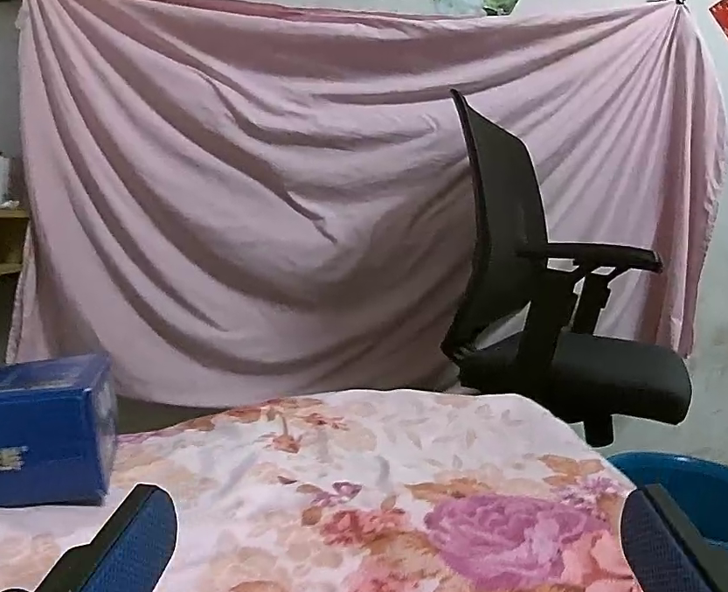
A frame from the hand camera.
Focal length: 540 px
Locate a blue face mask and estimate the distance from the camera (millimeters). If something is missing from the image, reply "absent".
absent
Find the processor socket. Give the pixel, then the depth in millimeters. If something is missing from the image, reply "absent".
absent
